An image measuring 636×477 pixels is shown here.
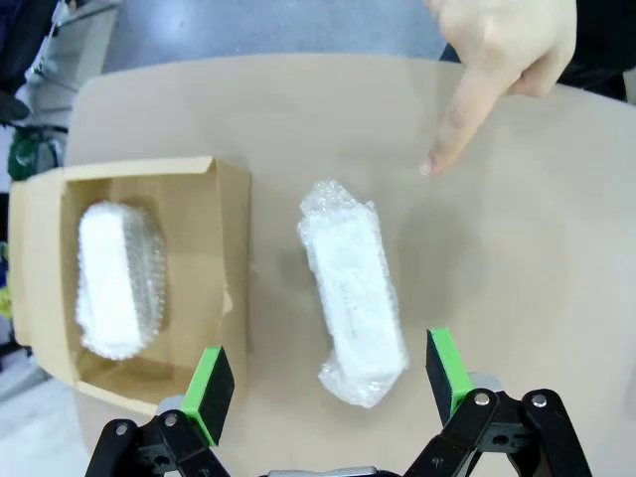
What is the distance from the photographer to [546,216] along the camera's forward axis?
327mm

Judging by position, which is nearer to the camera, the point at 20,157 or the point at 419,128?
the point at 419,128

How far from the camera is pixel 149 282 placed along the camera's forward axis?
35.0 centimetres

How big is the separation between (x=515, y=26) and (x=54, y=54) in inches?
87.15

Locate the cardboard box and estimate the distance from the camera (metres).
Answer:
[229,249], 0.302 metres

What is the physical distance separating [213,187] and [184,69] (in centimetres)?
15.2

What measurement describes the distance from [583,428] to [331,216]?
0.424m

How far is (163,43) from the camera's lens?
1.307 meters

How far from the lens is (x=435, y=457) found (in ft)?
0.259

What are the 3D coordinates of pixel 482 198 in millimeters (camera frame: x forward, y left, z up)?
(335, -160, 47)

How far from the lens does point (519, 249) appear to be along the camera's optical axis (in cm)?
33.3

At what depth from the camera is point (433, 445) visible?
0.272ft

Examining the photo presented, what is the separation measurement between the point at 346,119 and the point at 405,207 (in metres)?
0.106

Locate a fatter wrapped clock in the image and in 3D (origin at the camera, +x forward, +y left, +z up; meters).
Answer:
[116, 278], at (0.305, 0.195, -0.032)

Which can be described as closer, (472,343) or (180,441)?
(180,441)

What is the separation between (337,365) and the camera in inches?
11.39

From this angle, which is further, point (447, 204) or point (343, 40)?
point (343, 40)

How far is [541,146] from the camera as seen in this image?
0.322 m

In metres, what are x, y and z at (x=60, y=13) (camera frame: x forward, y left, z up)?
(1.352, 1.506, 1.334)
